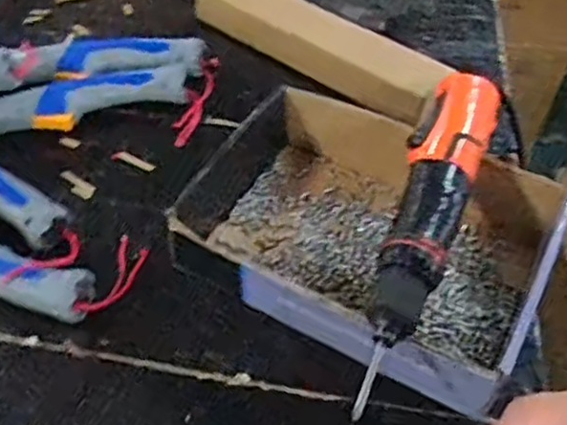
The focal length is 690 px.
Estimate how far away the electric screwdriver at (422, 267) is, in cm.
46.2
